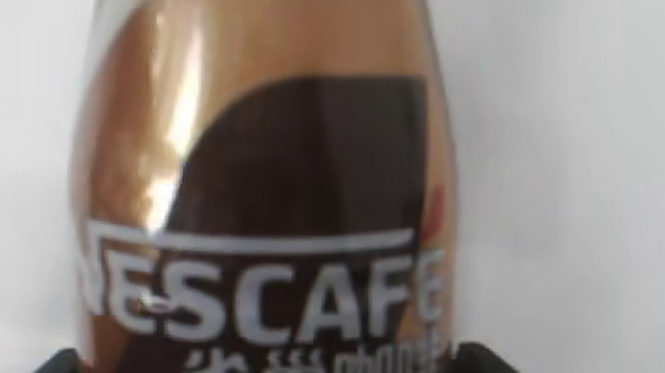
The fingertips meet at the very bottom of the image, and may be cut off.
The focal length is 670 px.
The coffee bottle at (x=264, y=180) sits 5.2 centimeters from the gripper's fingertips.
